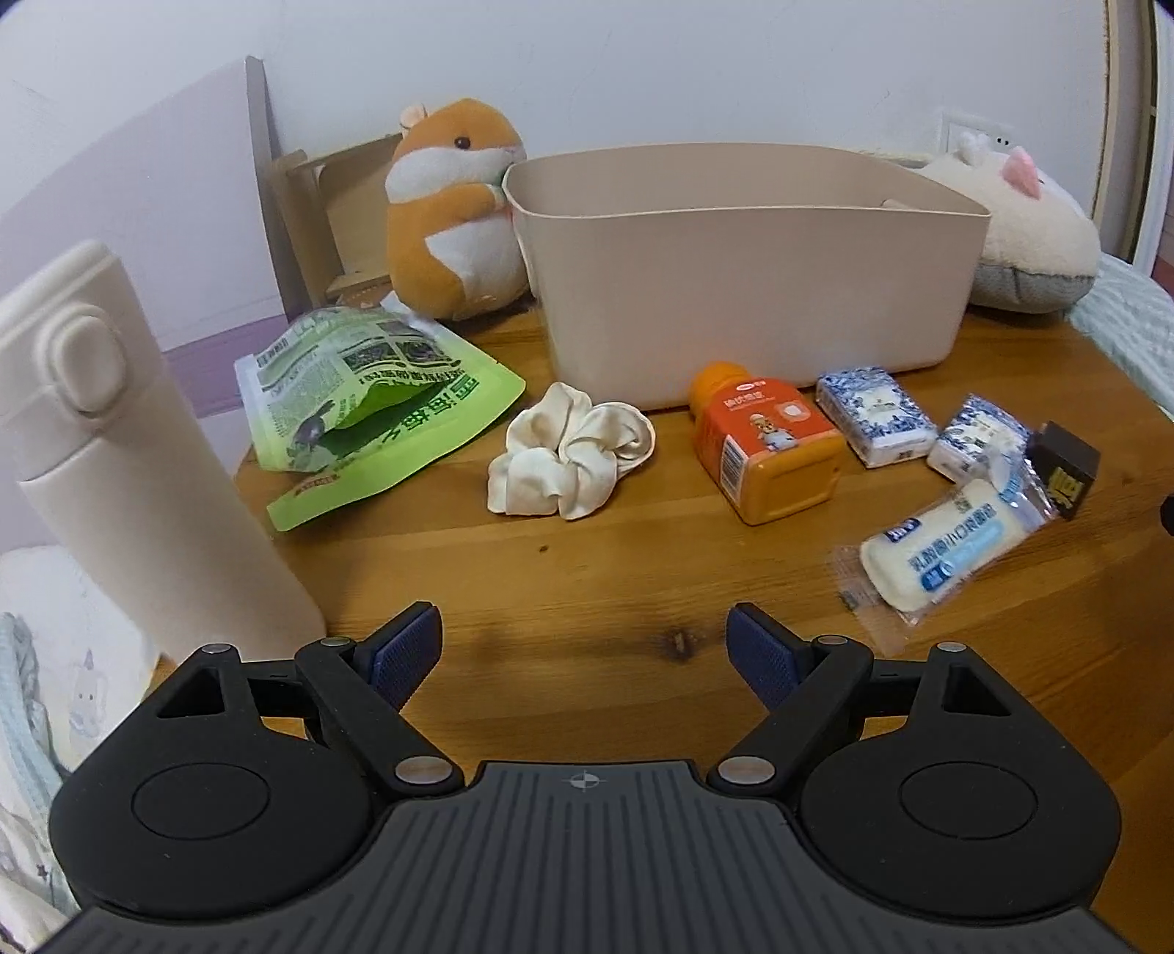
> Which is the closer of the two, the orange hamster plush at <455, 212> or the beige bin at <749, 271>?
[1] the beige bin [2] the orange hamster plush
[1]
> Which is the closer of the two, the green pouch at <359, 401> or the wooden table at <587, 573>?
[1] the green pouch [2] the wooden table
[2]
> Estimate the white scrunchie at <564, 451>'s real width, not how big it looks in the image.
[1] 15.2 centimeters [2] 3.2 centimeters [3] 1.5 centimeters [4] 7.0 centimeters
[4]
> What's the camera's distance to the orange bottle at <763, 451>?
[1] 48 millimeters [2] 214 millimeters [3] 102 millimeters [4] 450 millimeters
[2]
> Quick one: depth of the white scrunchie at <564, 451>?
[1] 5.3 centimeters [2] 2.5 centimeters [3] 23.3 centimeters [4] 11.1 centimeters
[3]
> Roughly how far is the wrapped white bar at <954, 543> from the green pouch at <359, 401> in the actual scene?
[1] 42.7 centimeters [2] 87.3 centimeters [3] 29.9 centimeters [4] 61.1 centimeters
[3]
